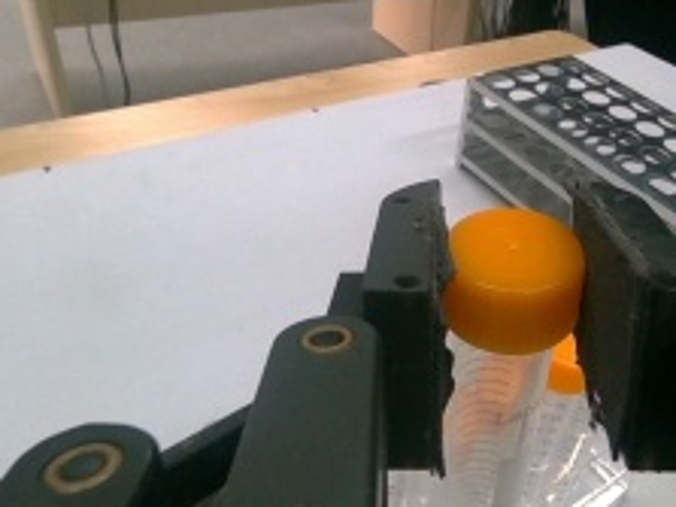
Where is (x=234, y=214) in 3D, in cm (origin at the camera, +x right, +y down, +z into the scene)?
(-6.3, -2.5, 43.3)

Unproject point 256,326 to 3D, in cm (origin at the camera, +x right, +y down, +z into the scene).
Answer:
(-4.1, 3.8, 35.8)

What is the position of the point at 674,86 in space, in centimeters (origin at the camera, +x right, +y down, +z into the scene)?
(34.0, -16.9, 61.7)

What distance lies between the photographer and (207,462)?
7.2cm

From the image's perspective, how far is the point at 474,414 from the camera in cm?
9.9

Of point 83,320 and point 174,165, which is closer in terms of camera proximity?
point 83,320

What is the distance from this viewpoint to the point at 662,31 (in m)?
1.365

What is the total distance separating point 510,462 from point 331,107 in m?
0.470

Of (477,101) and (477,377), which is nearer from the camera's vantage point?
(477,377)

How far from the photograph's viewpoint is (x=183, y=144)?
1.630 feet

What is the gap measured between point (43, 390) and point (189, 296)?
0.082 metres

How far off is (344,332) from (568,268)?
3.9 cm

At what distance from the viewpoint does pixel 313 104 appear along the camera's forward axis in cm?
59.7

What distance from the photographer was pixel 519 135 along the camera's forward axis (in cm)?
41.6

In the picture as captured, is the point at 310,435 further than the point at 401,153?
No

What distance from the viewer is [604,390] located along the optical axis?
84 mm

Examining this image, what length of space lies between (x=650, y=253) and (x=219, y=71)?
2.212 m

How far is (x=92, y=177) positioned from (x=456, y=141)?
262 millimetres

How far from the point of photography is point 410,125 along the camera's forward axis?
1.736 ft

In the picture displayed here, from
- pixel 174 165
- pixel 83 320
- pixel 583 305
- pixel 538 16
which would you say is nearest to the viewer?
pixel 583 305

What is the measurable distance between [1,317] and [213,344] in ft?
0.352

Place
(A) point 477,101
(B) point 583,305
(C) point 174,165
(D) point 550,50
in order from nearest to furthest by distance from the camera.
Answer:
(B) point 583,305
(A) point 477,101
(C) point 174,165
(D) point 550,50

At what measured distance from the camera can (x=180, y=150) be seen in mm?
489
